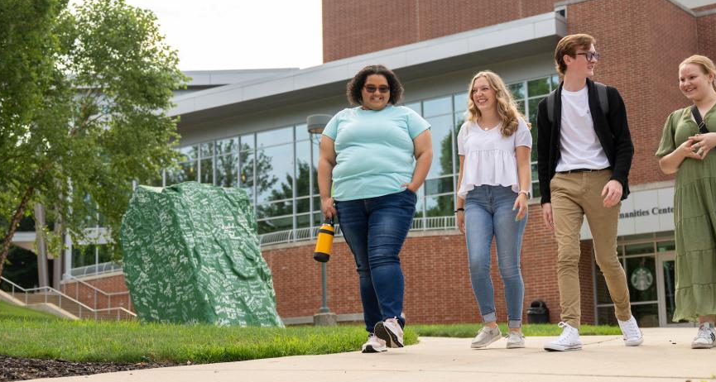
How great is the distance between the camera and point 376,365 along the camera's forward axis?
515 cm

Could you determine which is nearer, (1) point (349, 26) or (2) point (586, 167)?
(2) point (586, 167)

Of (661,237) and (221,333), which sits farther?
(661,237)

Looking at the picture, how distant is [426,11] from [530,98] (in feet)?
32.0

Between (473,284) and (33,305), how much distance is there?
27247 millimetres

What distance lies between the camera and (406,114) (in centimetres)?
651

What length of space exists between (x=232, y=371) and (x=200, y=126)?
28.2m

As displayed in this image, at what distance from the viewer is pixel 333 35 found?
36.2m

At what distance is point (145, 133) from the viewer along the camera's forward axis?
22.8m

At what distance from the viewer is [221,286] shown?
12069mm

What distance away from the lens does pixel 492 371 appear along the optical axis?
448cm

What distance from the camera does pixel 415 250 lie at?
24.7 m

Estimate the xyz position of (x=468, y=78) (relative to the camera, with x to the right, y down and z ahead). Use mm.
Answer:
(3305, -3366, 26610)

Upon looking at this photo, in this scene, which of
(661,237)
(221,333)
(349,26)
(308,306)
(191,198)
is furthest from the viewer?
(349,26)

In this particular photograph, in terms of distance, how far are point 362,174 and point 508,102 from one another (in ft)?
4.01

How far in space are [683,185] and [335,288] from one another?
2042 cm

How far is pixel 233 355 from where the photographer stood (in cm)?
627

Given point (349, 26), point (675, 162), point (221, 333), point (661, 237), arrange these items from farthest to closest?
point (349, 26), point (661, 237), point (221, 333), point (675, 162)

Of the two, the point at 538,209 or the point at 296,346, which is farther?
the point at 538,209

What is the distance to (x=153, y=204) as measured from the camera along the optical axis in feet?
41.2

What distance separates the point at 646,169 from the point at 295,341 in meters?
17.9

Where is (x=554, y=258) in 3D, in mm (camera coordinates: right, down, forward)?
(5032, 1730, 22829)

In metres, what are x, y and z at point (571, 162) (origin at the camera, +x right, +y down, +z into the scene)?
(1.46, -0.20, 6.08)
